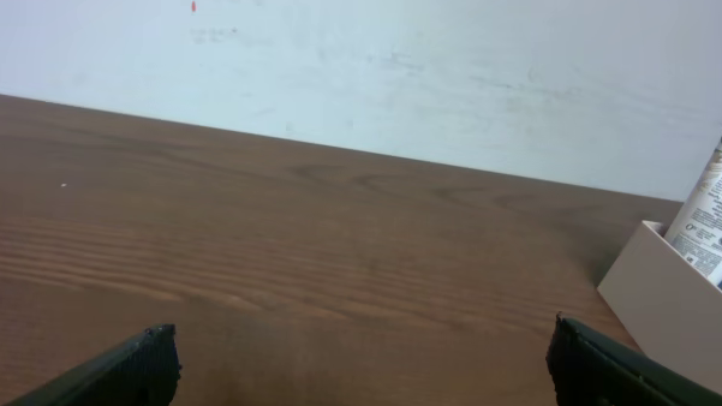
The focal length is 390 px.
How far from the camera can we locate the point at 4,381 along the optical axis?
227 mm

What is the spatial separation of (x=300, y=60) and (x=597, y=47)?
41.3 centimetres

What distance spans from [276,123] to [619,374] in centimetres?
56.3

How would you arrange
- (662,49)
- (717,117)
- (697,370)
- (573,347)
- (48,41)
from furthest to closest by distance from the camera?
(717,117) → (662,49) → (48,41) → (697,370) → (573,347)

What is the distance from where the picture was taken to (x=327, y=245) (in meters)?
0.40

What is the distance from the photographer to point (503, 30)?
0.53 m

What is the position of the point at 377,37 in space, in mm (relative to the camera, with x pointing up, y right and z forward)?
(222, 22, 525)

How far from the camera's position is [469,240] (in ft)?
1.50

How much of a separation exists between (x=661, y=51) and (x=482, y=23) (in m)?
0.26

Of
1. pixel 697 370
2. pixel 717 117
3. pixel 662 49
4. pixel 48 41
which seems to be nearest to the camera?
pixel 697 370

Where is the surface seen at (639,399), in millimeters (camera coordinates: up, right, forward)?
(-32, 46, 64)

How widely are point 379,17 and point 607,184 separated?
0.47 m

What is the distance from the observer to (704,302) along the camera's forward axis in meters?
0.30

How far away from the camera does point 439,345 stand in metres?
0.32

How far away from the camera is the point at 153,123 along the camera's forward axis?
0.56 m

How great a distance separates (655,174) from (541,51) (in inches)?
12.47

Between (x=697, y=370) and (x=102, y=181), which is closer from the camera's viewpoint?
(x=697, y=370)

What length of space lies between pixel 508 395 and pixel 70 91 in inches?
25.97

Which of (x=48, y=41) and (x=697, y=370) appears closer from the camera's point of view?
(x=697, y=370)

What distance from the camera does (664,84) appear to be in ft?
1.88

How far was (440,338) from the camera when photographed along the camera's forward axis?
12.72 inches

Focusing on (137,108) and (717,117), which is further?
(717,117)

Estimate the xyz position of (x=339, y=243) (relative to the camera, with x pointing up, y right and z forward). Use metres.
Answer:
(-0.042, -0.023, 0.405)
